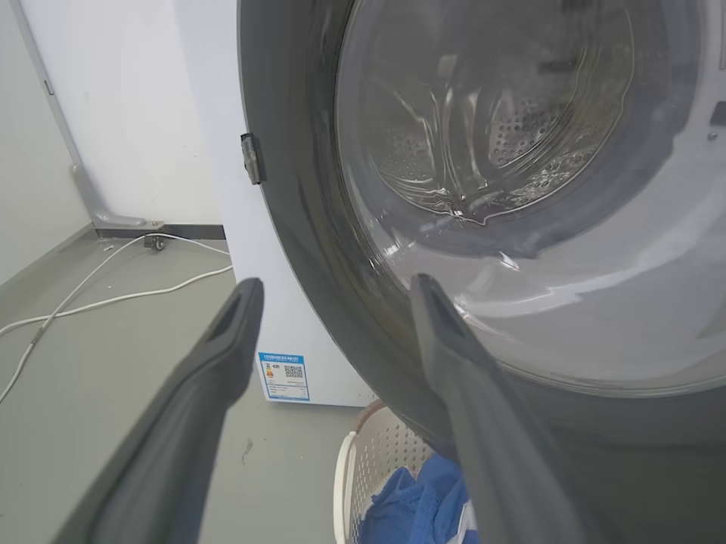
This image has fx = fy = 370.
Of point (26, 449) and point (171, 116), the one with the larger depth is point (171, 116).
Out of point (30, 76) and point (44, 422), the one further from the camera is point (30, 76).
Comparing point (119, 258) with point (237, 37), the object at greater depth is point (119, 258).
